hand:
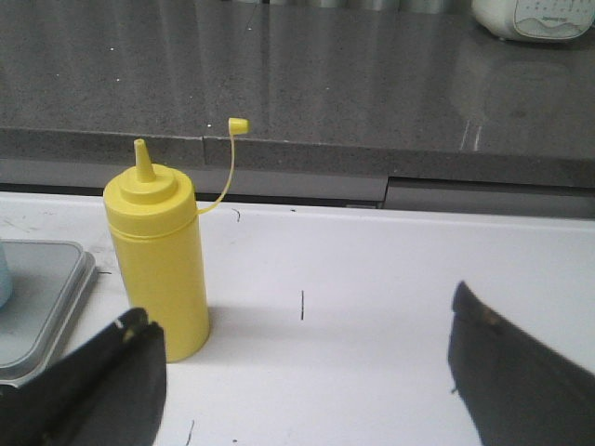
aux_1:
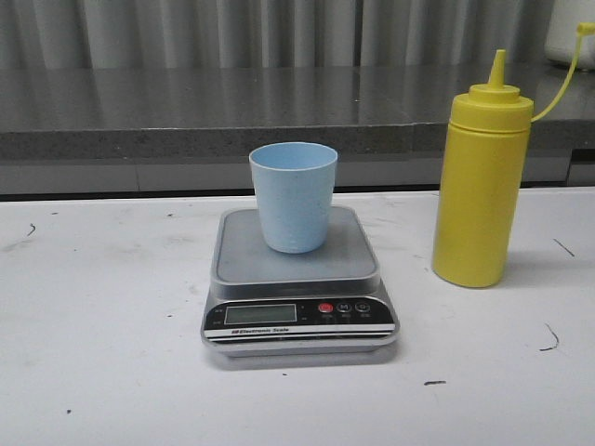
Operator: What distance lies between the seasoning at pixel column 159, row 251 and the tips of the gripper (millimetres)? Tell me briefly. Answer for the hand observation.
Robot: About 224 millimeters from the seasoning at pixel column 159, row 251.
